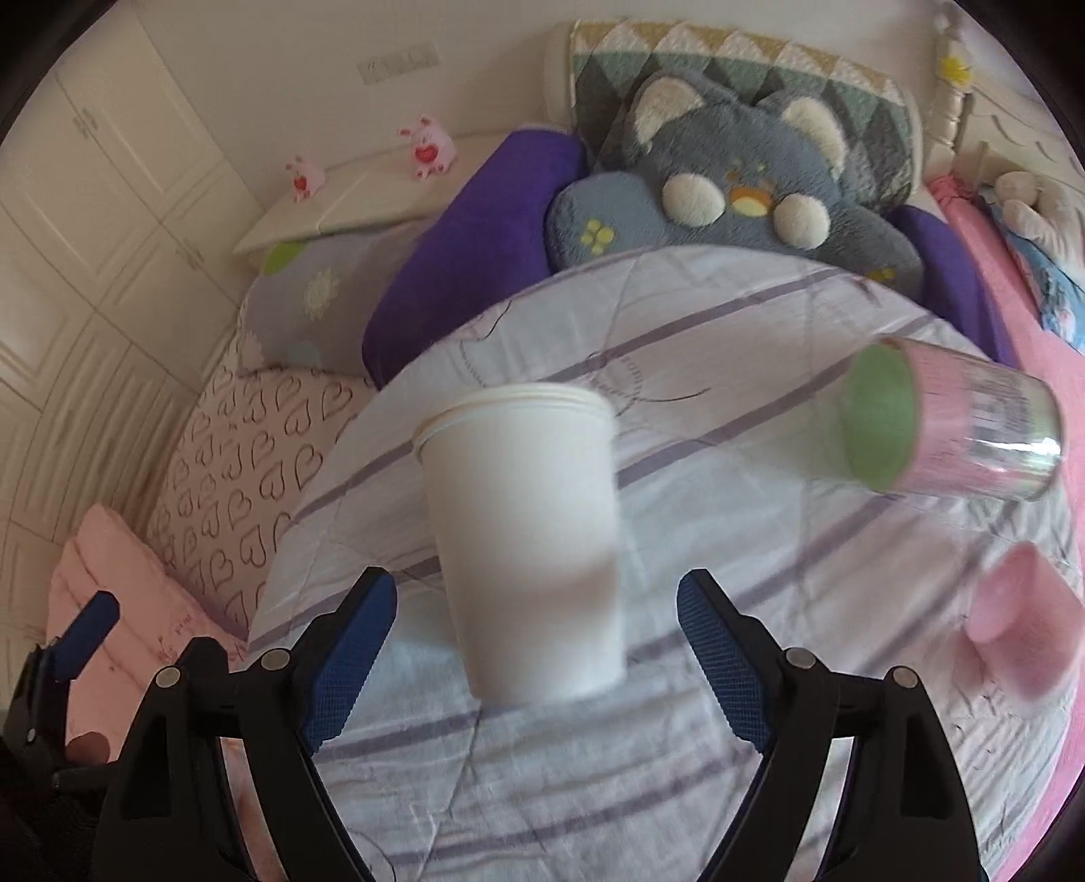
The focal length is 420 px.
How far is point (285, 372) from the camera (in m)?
0.900
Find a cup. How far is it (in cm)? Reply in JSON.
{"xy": [517, 463], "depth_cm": 12.2}
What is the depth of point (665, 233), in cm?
57.3
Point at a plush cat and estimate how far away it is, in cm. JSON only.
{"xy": [721, 169], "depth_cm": 47.8}
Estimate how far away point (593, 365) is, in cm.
20.2
